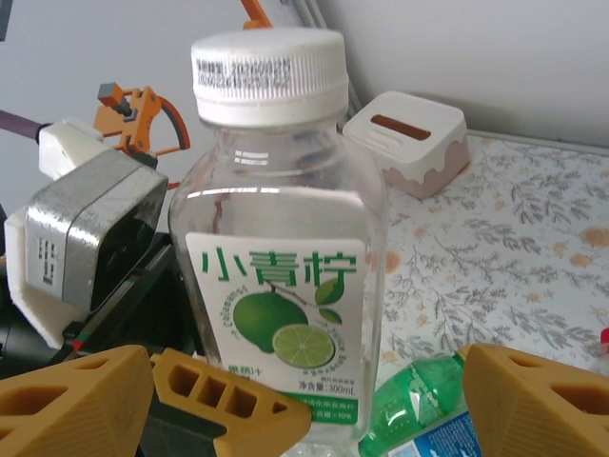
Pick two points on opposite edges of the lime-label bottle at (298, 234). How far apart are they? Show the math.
Actual size ~ 6.3 cm
Opposite edges: (171, 226), (385, 240)
Apparent size = sqrt((385 - 171)**2 + (240 - 226)**2) = 214 px
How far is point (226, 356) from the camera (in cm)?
14.1
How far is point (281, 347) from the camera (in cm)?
13.2
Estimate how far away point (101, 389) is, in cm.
7.3
